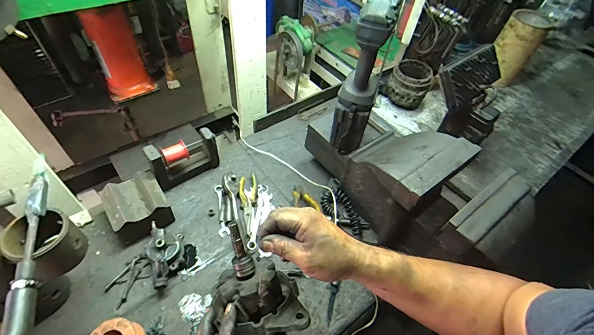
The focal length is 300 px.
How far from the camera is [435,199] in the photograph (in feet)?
2.15

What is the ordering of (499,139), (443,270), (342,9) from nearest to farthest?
(443,270) → (499,139) → (342,9)

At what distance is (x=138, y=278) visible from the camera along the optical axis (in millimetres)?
660

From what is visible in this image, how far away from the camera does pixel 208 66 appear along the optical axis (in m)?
1.20

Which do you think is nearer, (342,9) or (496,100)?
(496,100)

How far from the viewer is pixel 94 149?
2085 millimetres

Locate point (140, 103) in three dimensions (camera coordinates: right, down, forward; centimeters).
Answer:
(-115.7, -47.4, 225.3)

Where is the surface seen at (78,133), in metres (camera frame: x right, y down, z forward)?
(-1.439, -0.226, 2.005)

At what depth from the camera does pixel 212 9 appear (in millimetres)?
1034

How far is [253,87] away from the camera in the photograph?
1.00 meters

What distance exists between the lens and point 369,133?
1058 millimetres

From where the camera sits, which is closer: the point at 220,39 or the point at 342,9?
the point at 220,39

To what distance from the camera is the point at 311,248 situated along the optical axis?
0.37 metres

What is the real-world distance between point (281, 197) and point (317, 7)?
1.52 m

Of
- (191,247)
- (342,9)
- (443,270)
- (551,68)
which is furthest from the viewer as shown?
(342,9)

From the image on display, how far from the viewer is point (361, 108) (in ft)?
2.08

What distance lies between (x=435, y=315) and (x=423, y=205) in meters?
0.29

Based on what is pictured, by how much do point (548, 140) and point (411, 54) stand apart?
53.9cm

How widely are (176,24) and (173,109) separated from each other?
2.352 ft

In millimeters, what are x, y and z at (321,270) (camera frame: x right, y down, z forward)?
(30, 125, 368)

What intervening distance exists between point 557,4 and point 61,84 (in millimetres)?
2575

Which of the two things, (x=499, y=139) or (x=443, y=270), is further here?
(x=499, y=139)

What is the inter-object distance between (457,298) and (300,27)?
1042 millimetres
